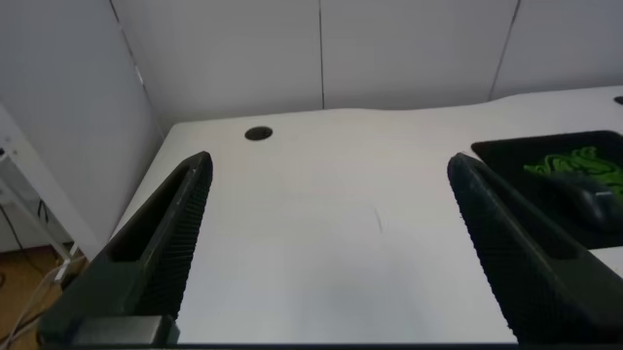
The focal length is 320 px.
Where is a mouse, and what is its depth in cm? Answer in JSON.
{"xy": [594, 200], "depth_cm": 40.8}
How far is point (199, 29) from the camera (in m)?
0.631
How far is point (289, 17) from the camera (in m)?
0.632
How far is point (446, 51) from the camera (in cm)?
68.5
